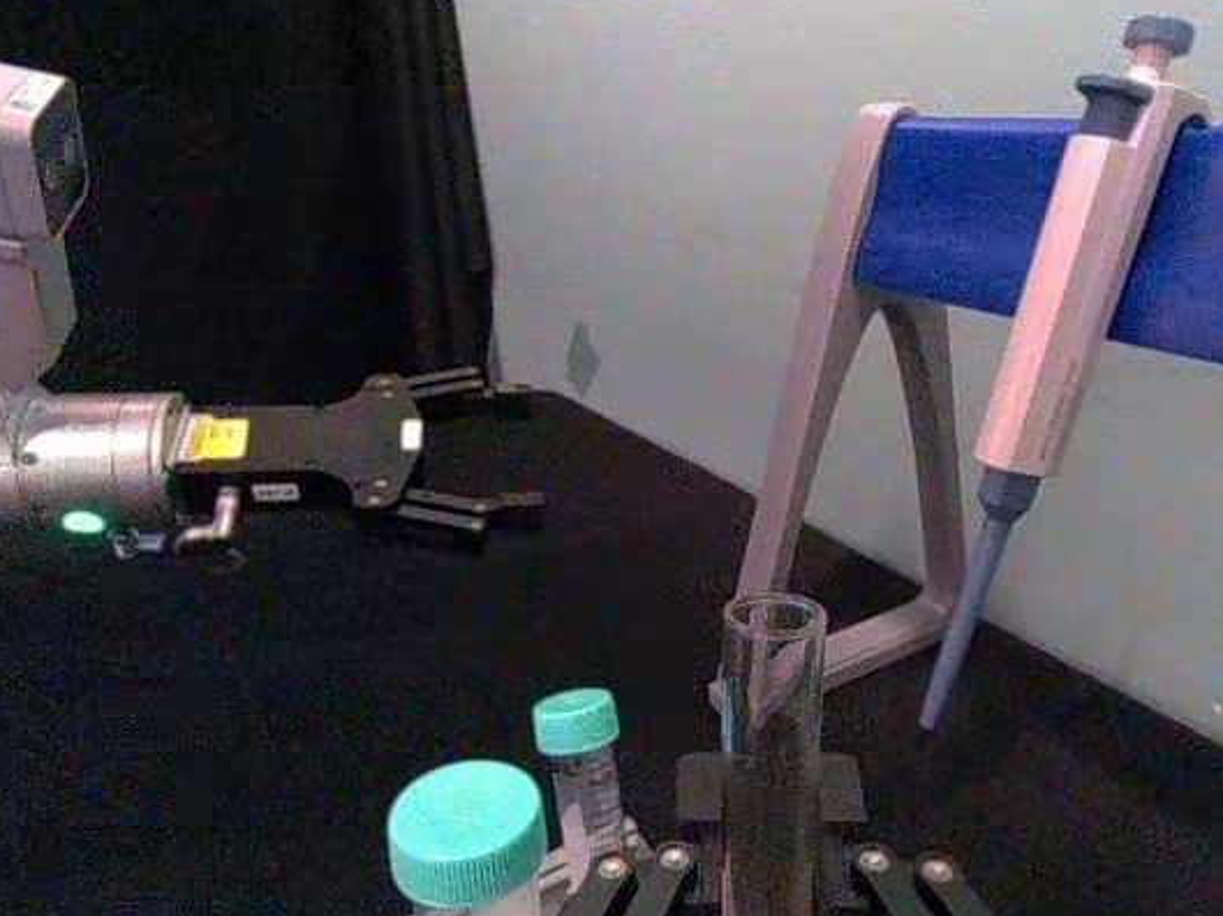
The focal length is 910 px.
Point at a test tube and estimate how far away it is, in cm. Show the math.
Location: (759, 780)
Edges: (725, 778), (817, 782)
Apparent span = sqrt((817 - 725)^2 + (782 - 778)^2) = 92 px
Actual span: about 1.5 cm
Depth = focal length * actual span / apparent span = 910 * 1.5 / 92 = 14.8 cm
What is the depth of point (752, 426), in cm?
67.4
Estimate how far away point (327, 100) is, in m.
0.908
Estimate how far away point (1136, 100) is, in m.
0.253
